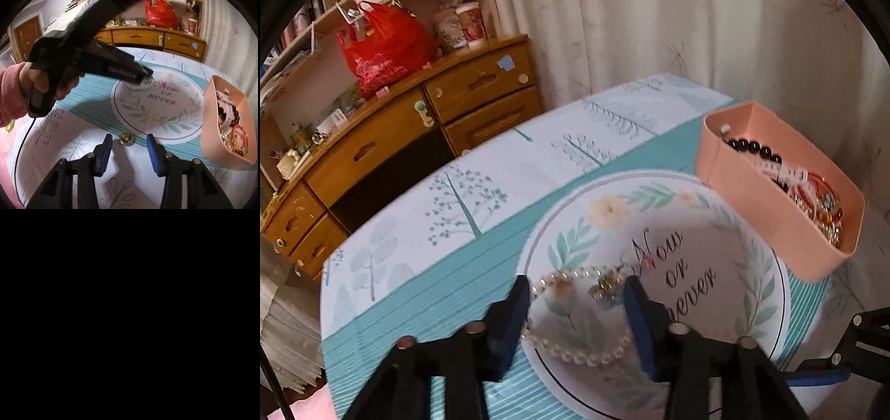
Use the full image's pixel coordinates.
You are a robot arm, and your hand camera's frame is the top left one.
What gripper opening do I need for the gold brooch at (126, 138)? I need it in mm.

19 mm

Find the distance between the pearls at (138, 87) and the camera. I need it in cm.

19.0 cm

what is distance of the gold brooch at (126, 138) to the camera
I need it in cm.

12.6 cm

